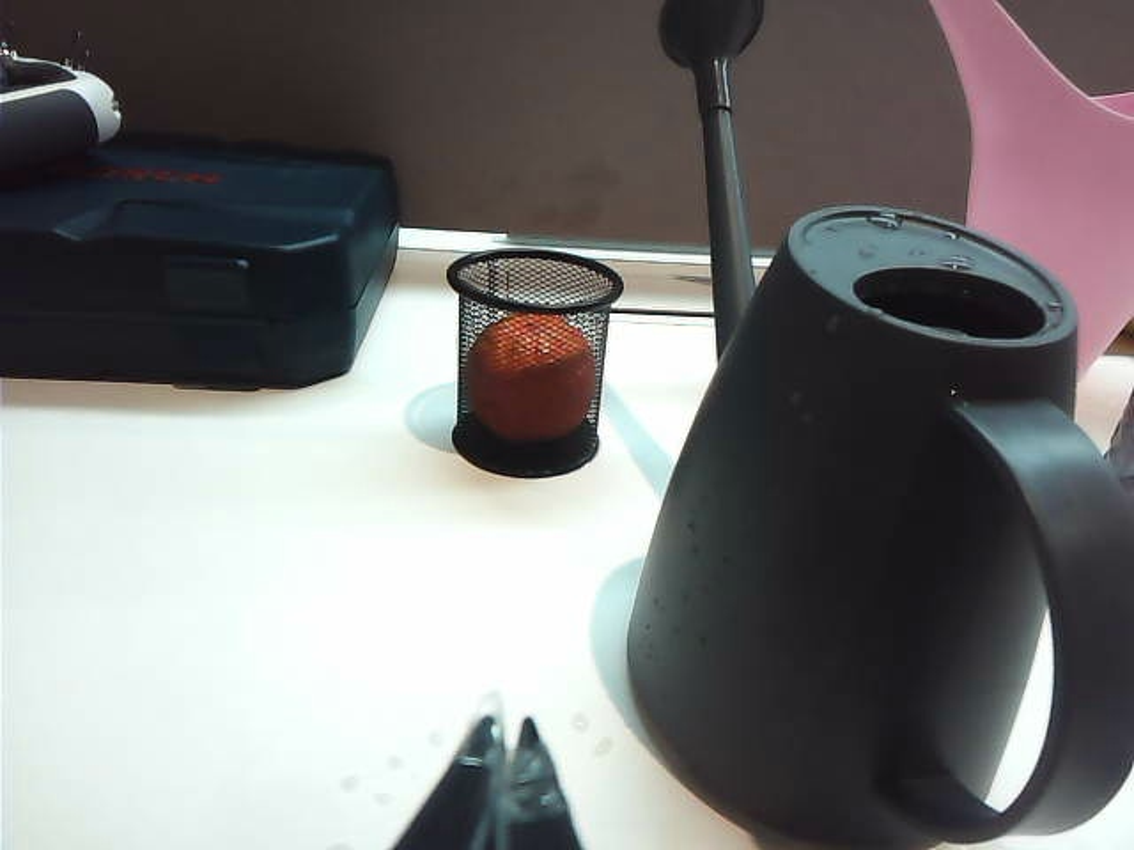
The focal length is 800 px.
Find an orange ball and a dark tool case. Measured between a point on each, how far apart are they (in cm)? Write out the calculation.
Orange ball: pixel (530, 363), depth ≈ 40.1 cm
Dark tool case: pixel (186, 257), depth ≈ 44.0 cm
Gap in the image plane ≈ 19.9 cm
Depth gap = 44.0 - 40.1 = 3.9 cm
Straight-line distance = √(gap in the image plane² + depth gap²) = √(19.9² + 3.9²) = 20.3 cm
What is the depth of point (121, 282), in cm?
44.4
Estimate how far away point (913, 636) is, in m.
0.215
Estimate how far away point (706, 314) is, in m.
0.654
